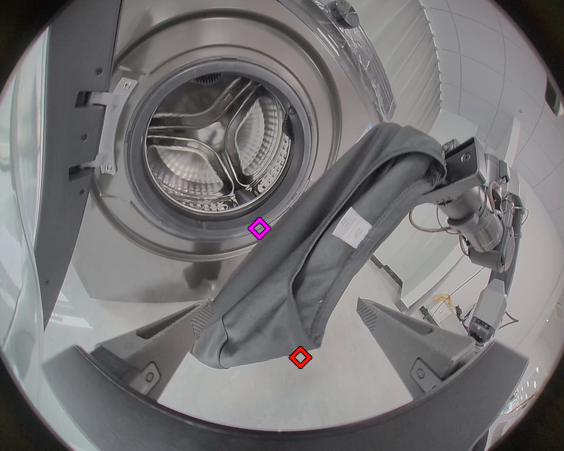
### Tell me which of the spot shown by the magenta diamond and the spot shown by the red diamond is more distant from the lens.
The spot shown by the red diamond, I'd say.

